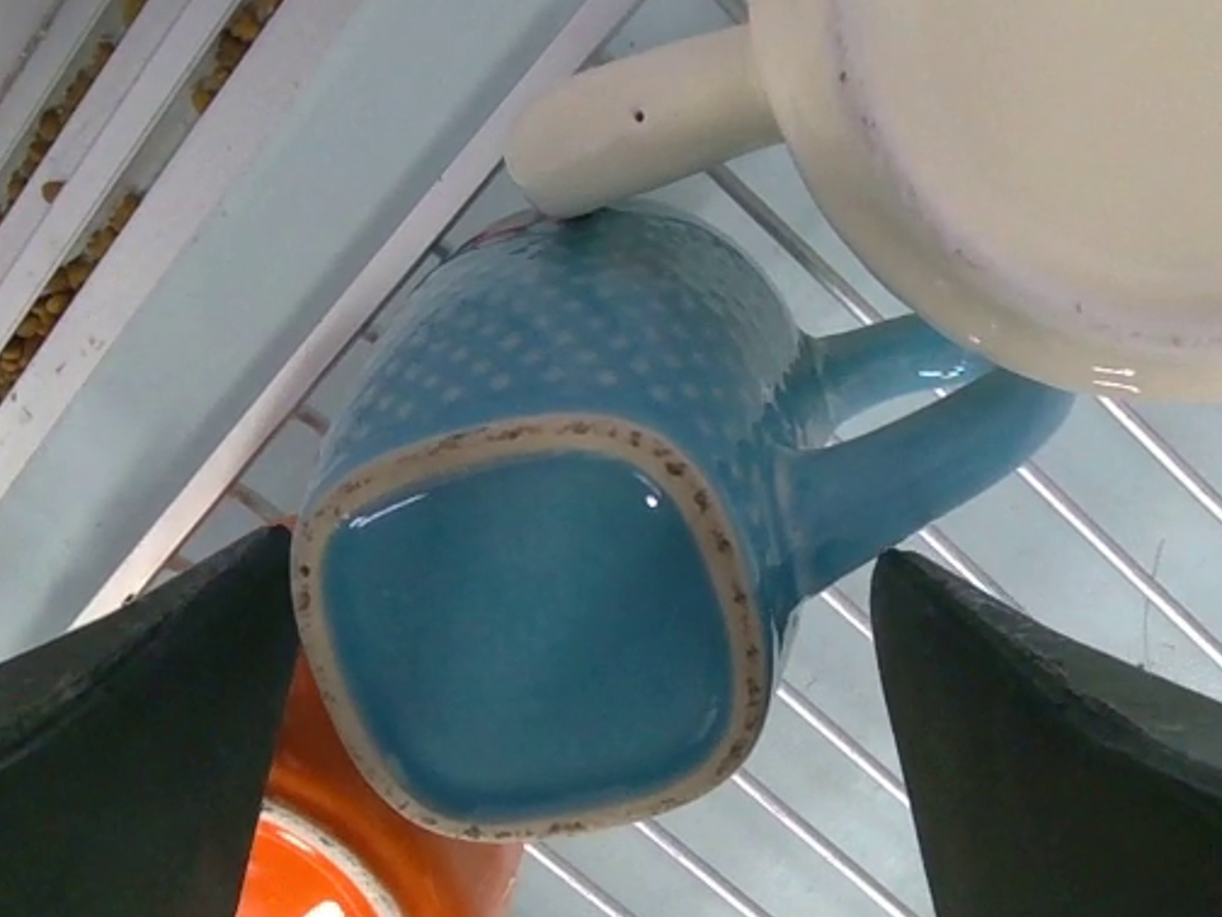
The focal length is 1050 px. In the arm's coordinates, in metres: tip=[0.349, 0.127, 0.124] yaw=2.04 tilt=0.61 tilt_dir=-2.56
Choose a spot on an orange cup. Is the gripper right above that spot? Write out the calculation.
Orange cup: at (377, 896)
Where the gripper would land: (581, 574)
Gap right in the picture ~ -0.028 m
Gap up in the picture ~ -0.043 m
Picture right, in the arm's axes = (cos(yaw), sin(yaw)) = (cos(2.04), sin(2.04)) = (-0.452, 0.892)
Picture up, in the arm's axes = (-sin(yaw), cos(yaw)) = (-0.892, -0.452)
Move = gap right * picture right + gap up * picture up = -0.028 * (-0.452, 0.892) + (-0.043) * (-0.892, -0.452) = (0.051, -0.006) m
Target = tip + move = (0.349, 0.127) + (0.051, -0.006) = (0.400, 0.121) m
Distance to move = sqrt(0.051**2 + (-0.006)**2) = 0.051 m
Lined up (within 0.02 m)? 0.051 >= 0.02, so no
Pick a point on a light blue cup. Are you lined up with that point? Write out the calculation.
Light blue cup: at (583, 508)
Where the gripper would land: (581, 574)
Gap right in the picture ~ 0.004 m
Gap up in the picture ~ 0.023 m
Picture right, in the arm's axes = (cos(yaw), sin(yaw)) = (cos(2.04), sin(2.04)) = (-0.452, 0.892)
Picture up, in the arm's axes = (-sin(yaw), cos(yaw)) = (-0.892, -0.452)
Move = gap right * picture right + gap up * picture up = 0.004 * (-0.452, 0.892) + 0.023 * (-0.892, -0.452) = (-0.022, -0.007) m
Target = tip + move = (0.349, 0.127) + (-0.022, -0.007) = (0.327, 0.120) m
Distance to move = sqrt((-0.022)**2 + (-0.007)**2) = 0.023 m
Lined up (within 0.02 m)? 0.023 >= 0.02, so no
